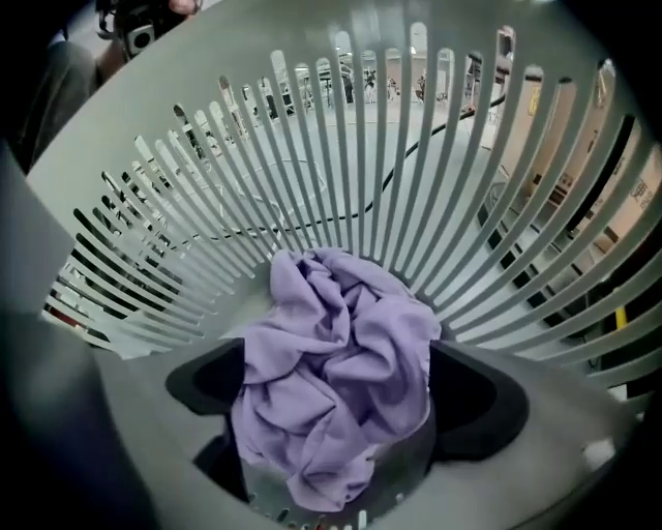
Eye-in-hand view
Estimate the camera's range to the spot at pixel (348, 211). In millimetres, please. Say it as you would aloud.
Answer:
one hundred forty-one millimetres
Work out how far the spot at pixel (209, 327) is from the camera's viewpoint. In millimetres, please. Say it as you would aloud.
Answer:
one hundred seventy-five millimetres
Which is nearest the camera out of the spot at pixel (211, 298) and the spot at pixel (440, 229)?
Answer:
the spot at pixel (440, 229)
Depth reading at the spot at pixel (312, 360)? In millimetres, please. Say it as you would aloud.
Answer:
one hundred twenty-three millimetres
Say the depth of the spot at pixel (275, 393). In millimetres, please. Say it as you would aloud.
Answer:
one hundred seven millimetres
